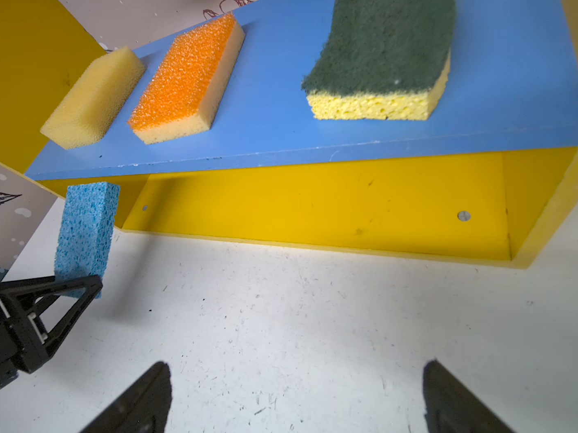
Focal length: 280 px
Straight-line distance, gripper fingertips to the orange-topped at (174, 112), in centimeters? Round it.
The distance from the fingertips to the orange-topped at (174, 112) is 19 centimeters.
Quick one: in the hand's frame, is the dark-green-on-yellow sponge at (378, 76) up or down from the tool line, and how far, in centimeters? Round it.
In gripper coordinates, the vertical correction needed to align with the dark-green-on-yellow sponge at (378, 76) is 9 centimeters up.
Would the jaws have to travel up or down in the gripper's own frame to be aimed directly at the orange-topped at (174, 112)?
In gripper coordinates, pointing straight at the orange-topped at (174, 112) requires the gripper to move up.
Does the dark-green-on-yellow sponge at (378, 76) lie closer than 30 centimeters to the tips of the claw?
Yes
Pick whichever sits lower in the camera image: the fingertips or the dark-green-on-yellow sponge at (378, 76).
The fingertips are lower in the camera image.
